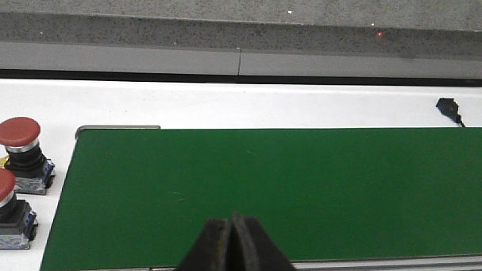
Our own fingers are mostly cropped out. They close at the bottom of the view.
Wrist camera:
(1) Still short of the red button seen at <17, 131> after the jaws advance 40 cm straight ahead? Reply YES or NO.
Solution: NO.
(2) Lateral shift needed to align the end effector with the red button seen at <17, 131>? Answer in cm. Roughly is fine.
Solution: 19 cm to the left.
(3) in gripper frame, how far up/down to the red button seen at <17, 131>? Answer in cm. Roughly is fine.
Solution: 3 cm down.
